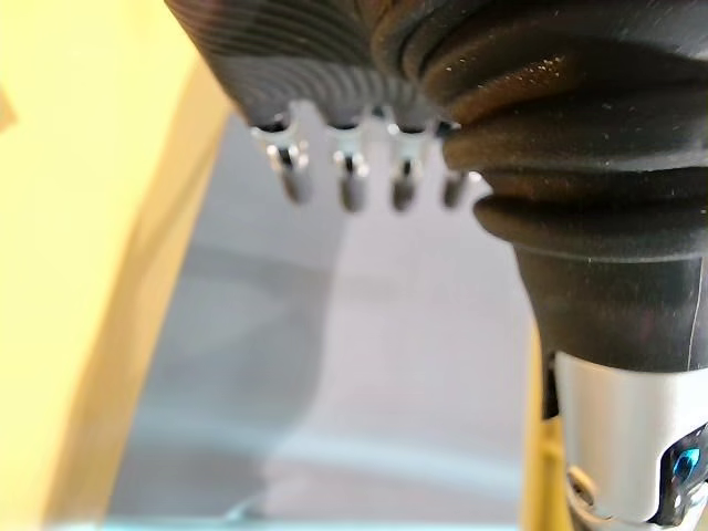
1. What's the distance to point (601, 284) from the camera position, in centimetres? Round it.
8 cm
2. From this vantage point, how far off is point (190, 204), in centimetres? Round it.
45 cm
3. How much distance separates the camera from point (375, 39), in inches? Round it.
3 in
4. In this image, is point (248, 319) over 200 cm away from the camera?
nope
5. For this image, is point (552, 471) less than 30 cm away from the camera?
nope
